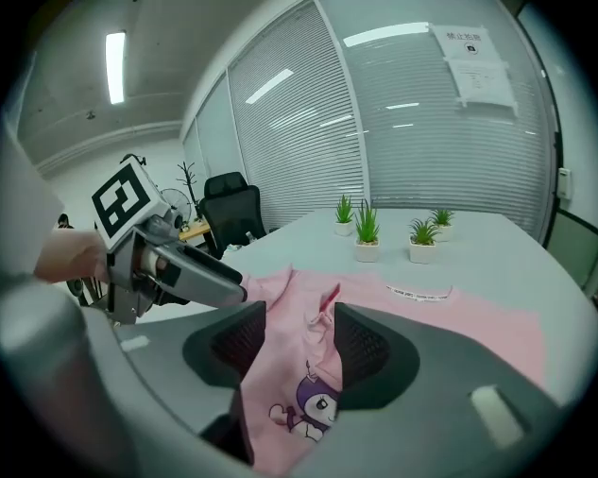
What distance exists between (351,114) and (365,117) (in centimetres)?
7.3

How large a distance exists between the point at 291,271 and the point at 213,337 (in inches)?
9.93

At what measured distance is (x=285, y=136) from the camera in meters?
0.873

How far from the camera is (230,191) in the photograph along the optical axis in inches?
42.20

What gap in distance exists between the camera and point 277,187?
1123 mm

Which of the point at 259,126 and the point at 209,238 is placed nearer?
the point at 259,126

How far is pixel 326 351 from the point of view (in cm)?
13.4

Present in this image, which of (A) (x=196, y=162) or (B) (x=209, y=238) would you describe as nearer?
(B) (x=209, y=238)

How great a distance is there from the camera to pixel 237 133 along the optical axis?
44.27 inches

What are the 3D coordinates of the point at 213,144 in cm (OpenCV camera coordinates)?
(-111.0, -121.6, 146.1)

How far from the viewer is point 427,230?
237 millimetres

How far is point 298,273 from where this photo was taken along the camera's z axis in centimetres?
29.9

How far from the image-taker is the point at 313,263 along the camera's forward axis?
0.350 metres

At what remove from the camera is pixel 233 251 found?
43.45 inches

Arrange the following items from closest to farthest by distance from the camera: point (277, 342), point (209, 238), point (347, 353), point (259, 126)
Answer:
point (347, 353)
point (277, 342)
point (259, 126)
point (209, 238)

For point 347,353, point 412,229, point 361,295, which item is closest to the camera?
point 347,353

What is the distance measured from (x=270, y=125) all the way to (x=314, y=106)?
38.9cm

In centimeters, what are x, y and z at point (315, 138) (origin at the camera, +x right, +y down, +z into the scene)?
(9.9, -61.9, 76.4)

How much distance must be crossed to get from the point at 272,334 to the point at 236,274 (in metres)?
0.103

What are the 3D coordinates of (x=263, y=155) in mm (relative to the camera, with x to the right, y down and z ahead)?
(-301, -698, 1068)

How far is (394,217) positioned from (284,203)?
0.833 meters

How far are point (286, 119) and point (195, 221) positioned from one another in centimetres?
148.3

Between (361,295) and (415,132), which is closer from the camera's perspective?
(361,295)
